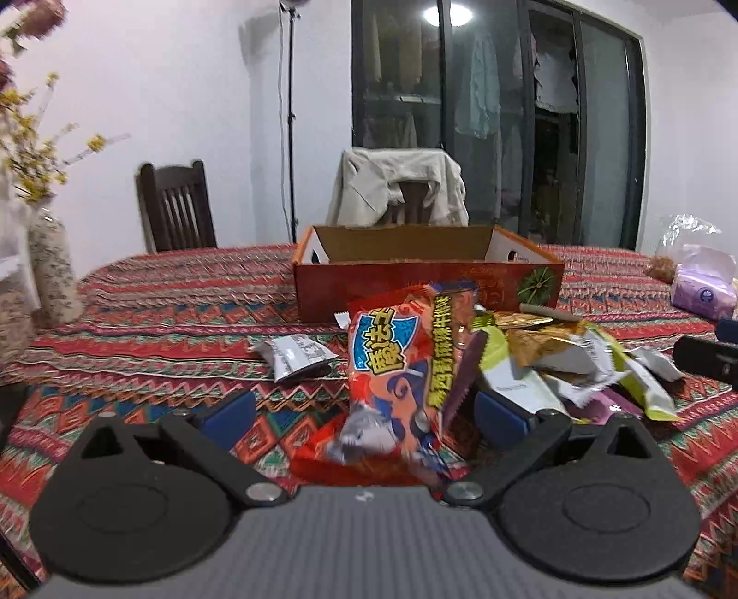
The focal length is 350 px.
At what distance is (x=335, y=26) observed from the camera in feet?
4.92

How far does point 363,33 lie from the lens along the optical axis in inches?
64.93

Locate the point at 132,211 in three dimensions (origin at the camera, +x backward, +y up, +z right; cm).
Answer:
(-71.0, 24.7, -59.9)

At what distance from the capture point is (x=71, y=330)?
342 millimetres

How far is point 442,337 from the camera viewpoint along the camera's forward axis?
0.21 meters

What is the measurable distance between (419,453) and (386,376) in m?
0.05

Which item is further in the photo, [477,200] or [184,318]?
[477,200]

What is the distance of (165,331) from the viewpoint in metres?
0.36

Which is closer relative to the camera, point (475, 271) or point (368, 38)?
point (475, 271)

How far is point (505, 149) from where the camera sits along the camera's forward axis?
7.522 ft

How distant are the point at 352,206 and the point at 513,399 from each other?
47.14 inches

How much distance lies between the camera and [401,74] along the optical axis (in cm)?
182.1

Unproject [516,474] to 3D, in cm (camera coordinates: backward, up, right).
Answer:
(-6.3, -3.6, 3.2)

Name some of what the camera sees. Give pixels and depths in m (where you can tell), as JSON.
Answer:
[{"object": "purple tissue pack", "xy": [704, 290]}, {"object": "orange chip bag", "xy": [397, 369], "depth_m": 0.208}, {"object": "lamp stand", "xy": [291, 120], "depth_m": 1.525}, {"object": "open orange cardboard box", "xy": [429, 272], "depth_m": 0.364}, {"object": "dark wooden chair", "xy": [178, 208], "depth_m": 0.915}, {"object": "red packet", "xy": [323, 456], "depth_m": 0.187}]

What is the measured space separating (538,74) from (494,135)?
2.933ft

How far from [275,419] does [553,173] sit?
4070mm

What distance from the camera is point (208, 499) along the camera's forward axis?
0.171 feet

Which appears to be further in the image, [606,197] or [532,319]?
[606,197]
